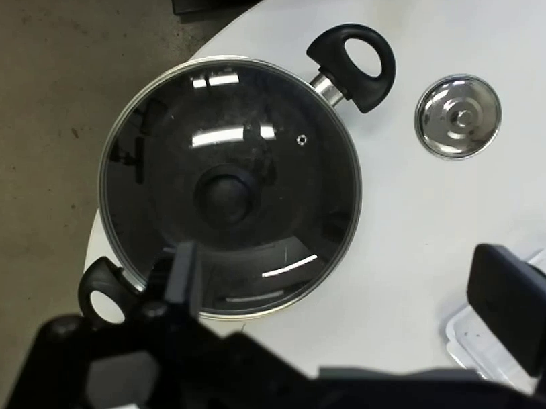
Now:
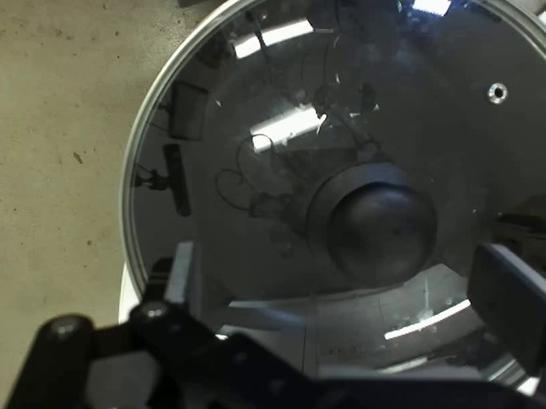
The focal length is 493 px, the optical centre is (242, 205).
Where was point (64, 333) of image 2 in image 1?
on the gripper
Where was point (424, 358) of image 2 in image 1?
[265, 285]
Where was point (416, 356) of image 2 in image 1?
[261, 284]
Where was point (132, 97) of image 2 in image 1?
[129, 89]
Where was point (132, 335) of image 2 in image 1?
on the gripper
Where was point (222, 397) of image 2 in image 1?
on the gripper
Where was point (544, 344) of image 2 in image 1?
on the gripper
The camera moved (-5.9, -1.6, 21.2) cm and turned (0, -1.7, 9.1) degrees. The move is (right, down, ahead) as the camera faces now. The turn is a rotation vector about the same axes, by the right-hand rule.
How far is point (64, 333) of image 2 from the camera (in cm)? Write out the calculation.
Same point in image 1: it moves with the camera, so can't triangulate
Depth by eye ≈ 10.3 cm
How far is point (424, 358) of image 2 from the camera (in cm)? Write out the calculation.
Same point in image 1: (265, 285)
Lens distortion: small
Corrected for the turn = (265, 285) rotated by (0, 1.7, -9.1) degrees = (292, 279)
Disparity in x = 292 - 424 = -132 px
Pixels from centre = 292 - 242 = 50 px
Depth = (focal length × move right - pixels from centre × move ahead) / disparity = (493 × (-5.9) - 50 × 21.2) / (-132) = (-2908.7 - 1060) / (-132) = -3968.7 / (-132) = 30.1 cm
